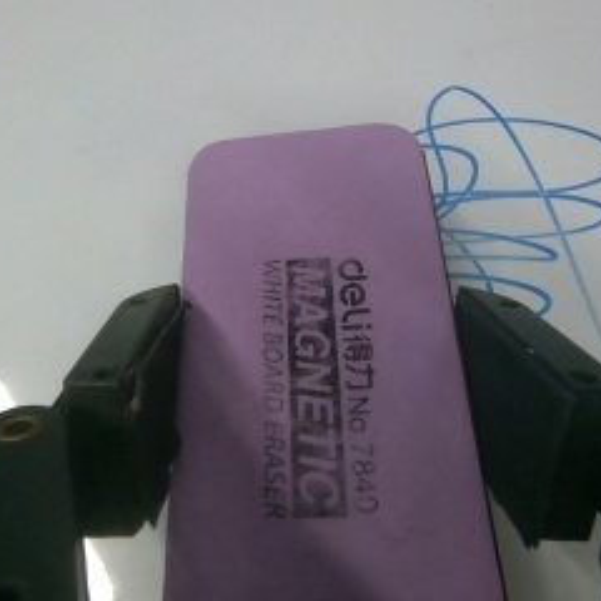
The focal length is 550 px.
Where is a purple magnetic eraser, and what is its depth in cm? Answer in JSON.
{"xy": [331, 504], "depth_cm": 7.5}
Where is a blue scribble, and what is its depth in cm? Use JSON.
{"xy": [487, 251], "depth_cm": 13.2}
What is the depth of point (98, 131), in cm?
16.8
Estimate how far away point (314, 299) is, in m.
0.085
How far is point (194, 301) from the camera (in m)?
0.088
